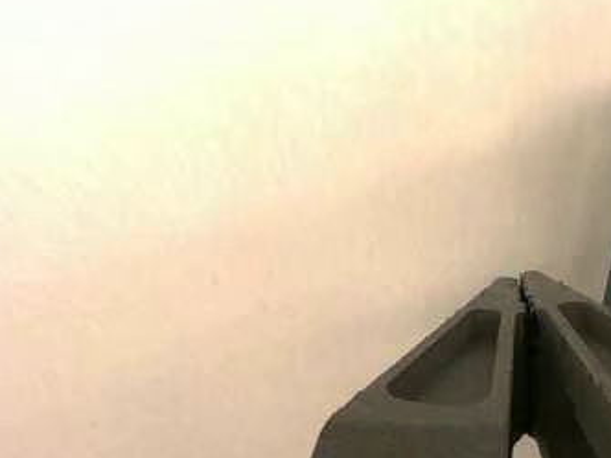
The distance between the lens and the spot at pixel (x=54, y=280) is 37 centimeters.
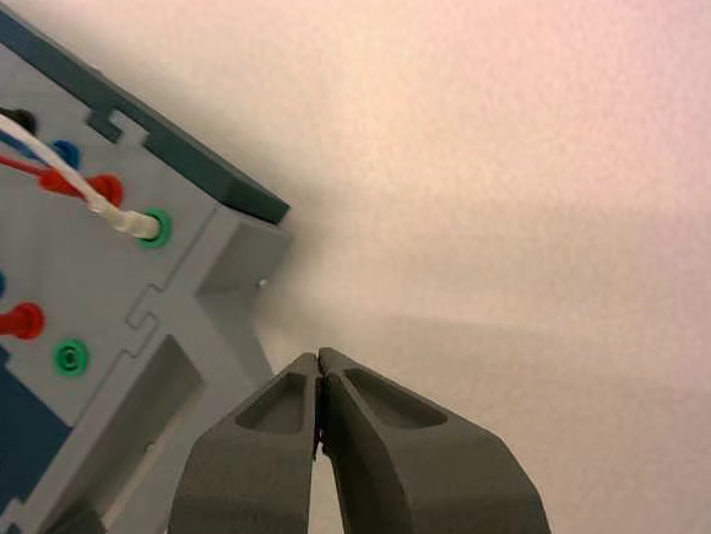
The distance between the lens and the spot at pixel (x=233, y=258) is 19 centimeters.
